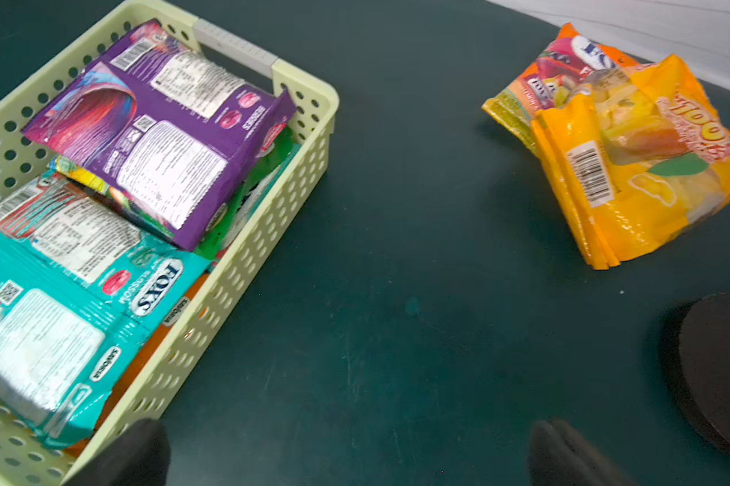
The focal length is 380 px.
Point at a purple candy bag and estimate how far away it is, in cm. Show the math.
Position in the image: (166, 126)
Edges: (90, 65), (243, 179)
Size in pixels = sqrt((243 - 90)**2 + (179 - 65)**2) = 191 px
True size ~ 15.7 cm
Depth = focal length * true size / size in pixels = 380 * 15.7 / 191 = 31.2 cm
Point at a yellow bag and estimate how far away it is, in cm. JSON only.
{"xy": [644, 166], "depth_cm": 31.2}
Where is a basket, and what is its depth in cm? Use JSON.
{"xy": [27, 478], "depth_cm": 19.5}
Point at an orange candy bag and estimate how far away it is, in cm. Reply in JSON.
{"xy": [573, 57], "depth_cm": 40.3}
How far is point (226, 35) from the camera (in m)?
0.319
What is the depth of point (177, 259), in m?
0.283
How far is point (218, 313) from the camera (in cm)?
28.1
